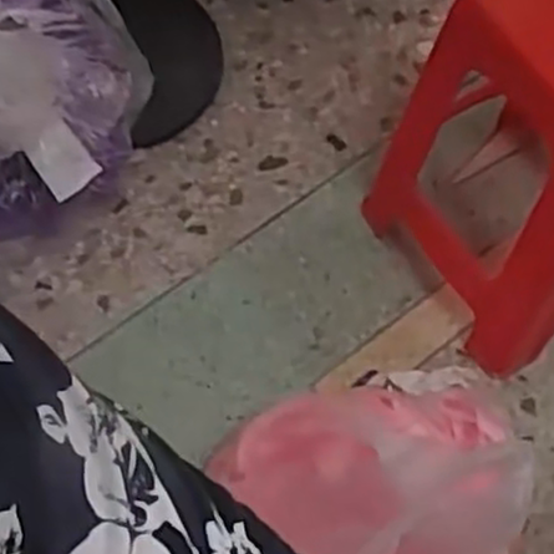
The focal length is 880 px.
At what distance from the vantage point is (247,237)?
1.361 meters

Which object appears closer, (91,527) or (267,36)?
(91,527)

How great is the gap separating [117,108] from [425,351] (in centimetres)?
55.4

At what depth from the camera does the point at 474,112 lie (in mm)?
1408

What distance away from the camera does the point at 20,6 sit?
4.024 feet

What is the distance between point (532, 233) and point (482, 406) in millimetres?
236

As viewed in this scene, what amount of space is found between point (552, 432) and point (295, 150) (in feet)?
1.948

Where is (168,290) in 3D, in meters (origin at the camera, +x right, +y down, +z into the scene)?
(-0.159, 0.022, 1.314)

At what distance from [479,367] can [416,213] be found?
241 mm

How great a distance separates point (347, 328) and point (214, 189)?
0.306m

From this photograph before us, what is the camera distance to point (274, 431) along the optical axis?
1.083 m

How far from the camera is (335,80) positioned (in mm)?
1484

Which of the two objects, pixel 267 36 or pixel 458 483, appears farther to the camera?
pixel 267 36

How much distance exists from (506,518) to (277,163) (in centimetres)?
74.1

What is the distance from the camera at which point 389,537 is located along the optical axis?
85.7 centimetres

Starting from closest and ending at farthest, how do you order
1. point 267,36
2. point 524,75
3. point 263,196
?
point 524,75
point 263,196
point 267,36

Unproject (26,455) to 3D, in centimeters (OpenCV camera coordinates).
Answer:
(-7.2, 5.1, 25.3)

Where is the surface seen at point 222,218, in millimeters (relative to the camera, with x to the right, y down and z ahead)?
(-84, -88, 1377)

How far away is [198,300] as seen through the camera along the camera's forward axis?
51.46 inches

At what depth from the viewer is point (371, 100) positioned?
1.504 metres

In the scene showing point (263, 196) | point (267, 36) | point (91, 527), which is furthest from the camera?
point (267, 36)

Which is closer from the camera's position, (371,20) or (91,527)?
(91,527)

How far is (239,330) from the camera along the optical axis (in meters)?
1.276
